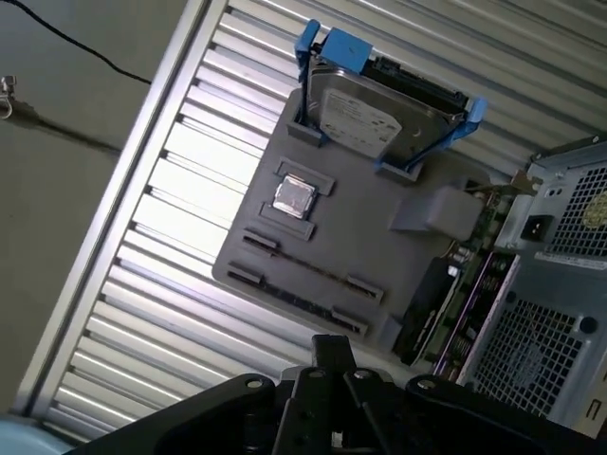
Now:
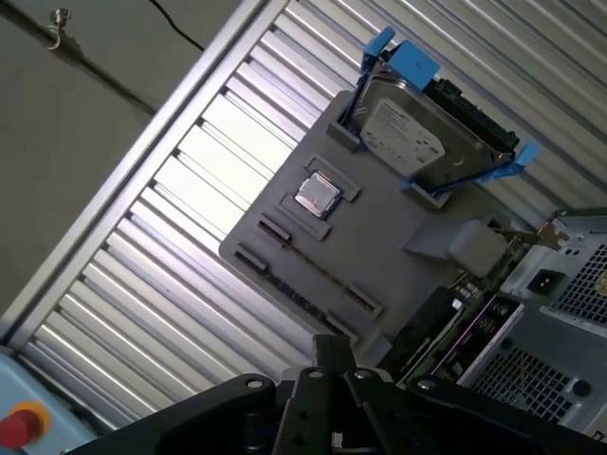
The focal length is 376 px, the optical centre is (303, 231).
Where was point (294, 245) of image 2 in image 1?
[283, 251]
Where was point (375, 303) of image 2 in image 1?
[376, 289]
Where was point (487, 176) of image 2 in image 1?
[448, 140]
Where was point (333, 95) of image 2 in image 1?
[287, 96]
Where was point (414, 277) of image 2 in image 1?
[408, 254]
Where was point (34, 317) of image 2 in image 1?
[50, 381]
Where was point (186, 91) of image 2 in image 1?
[143, 127]
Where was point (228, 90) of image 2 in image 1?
[183, 116]
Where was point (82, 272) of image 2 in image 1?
[85, 327]
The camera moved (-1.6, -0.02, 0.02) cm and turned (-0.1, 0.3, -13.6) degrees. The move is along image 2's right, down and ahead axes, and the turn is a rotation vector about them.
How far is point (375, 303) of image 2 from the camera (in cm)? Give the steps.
In image 1: (376, 289)
Lens distortion: small
Without the rotation = (376, 289) rotated by (0.1, -0.3, 13.6) degrees = (358, 304)
Shift in x = 358 - 375 = -17 px
Pixels from centre = 358 - 303 = 55 px
Depth = (focal length * move right - pixels from centre * move ahead) / shift = (376 * (-1.6) - 55 * 0.02) / (-17) = (-601.6 - 1.1) / (-17) = -602.7 / (-17) = 35.5 cm
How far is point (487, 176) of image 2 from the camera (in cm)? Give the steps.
In image 1: (448, 140)
Lens distortion: small
Without the rotation = (448, 140) rotated by (0.1, -0.3, 13.6) degrees = (463, 176)
Shift in x = 463 - 487 = -24 px
Pixels from centre = 463 - 303 = 160 px
Depth = (focal length * move right - pixels from centre * move ahead) / shift = (376 * (-1.6) - 160 * 0.02) / (-24) = (-601.6 - 3.2) / (-24) = -604.8 / (-24) = 25.2 cm
